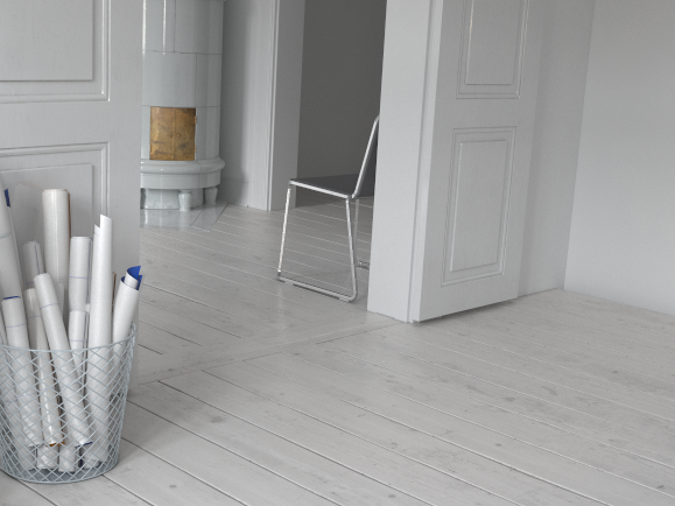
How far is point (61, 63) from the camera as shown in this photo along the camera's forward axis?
8.85 ft

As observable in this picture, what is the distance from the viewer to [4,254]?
248 cm

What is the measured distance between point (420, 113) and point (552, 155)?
939mm

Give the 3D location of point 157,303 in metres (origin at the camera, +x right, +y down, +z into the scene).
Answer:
(-0.72, 0.20, 4.17)

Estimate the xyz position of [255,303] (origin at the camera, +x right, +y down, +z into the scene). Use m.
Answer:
(-0.34, 0.21, 4.25)

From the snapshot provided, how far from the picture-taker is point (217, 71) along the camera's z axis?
6.28 meters

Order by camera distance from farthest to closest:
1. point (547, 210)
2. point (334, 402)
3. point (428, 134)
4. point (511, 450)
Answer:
point (547, 210), point (428, 134), point (334, 402), point (511, 450)

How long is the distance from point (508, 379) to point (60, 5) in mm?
1859

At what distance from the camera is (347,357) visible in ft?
11.9

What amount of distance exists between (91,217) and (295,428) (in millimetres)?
824

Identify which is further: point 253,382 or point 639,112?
point 639,112

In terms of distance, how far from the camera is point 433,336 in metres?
3.93

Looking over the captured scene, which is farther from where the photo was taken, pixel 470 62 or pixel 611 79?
pixel 611 79

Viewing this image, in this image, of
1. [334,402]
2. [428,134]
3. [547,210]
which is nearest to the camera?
[334,402]

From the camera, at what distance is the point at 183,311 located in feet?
13.4

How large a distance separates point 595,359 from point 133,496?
1.94 meters

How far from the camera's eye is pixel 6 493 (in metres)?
2.43

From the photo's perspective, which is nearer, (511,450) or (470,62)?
(511,450)

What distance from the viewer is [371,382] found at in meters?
3.36

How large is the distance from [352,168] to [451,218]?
4106 mm

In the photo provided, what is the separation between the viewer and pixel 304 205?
6.73 metres

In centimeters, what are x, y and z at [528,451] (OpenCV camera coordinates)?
(53, 55, 286)

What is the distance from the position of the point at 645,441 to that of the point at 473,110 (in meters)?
1.56
